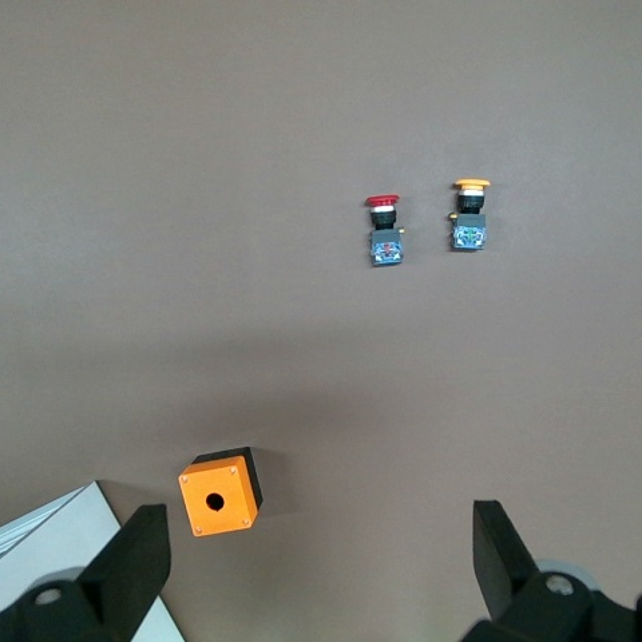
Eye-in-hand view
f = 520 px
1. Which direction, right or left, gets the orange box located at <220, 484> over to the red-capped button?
right
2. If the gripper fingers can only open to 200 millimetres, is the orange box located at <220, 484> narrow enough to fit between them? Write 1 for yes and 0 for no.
1
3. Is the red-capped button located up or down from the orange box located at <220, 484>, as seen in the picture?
up
